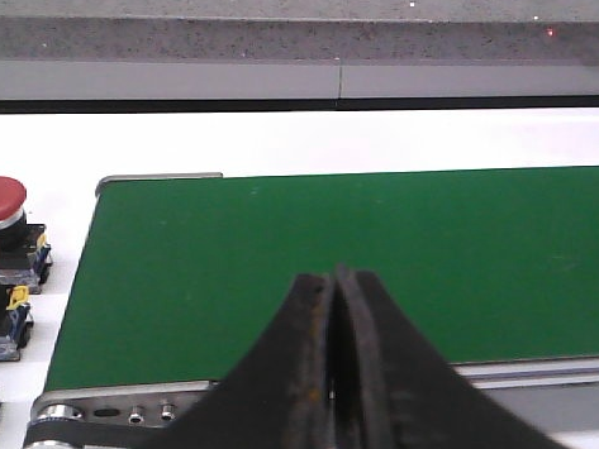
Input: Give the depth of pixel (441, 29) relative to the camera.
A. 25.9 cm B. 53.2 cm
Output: B.
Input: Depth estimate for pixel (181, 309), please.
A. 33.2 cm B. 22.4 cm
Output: A.
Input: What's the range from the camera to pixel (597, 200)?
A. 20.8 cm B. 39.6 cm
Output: B.
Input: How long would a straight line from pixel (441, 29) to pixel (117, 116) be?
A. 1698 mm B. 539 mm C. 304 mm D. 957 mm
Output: C.
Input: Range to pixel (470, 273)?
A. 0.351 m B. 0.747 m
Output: A.
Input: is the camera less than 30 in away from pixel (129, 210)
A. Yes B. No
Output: A.
